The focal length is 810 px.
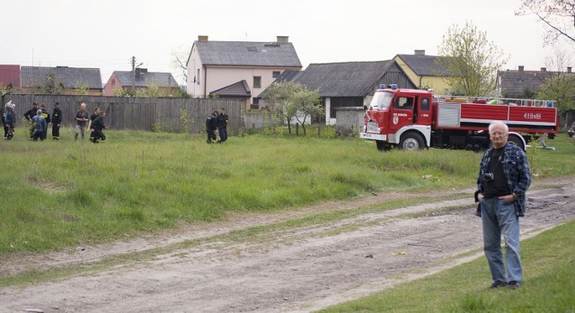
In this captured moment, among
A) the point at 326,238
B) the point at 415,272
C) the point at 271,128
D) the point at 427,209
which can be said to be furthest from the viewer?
the point at 271,128

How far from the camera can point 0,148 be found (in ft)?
87.5

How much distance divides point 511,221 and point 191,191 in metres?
10.1

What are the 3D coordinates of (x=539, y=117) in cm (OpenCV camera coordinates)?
(1127, -173, 3609)

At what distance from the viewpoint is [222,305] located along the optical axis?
31.4 ft

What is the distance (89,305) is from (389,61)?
61.0m

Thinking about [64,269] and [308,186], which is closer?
[64,269]

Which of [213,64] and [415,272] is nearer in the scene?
[415,272]

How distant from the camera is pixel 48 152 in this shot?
2414 cm

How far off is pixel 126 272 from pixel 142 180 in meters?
7.10

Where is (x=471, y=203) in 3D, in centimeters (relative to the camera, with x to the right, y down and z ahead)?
(469, 119, 2061)

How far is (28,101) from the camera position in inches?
1793

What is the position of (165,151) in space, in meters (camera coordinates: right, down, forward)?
(-4.17, -0.18, 27.61)

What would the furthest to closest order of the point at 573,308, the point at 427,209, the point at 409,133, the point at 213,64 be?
the point at 213,64
the point at 409,133
the point at 427,209
the point at 573,308

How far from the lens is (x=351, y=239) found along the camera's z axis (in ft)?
48.7

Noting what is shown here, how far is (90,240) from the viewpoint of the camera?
14.1 m

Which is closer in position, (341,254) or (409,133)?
(341,254)

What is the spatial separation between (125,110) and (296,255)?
3540cm

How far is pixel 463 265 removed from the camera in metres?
12.0

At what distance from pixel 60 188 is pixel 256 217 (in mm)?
4239

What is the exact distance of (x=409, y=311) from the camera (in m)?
8.33

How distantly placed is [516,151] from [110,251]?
23.7 feet

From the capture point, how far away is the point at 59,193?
648 inches
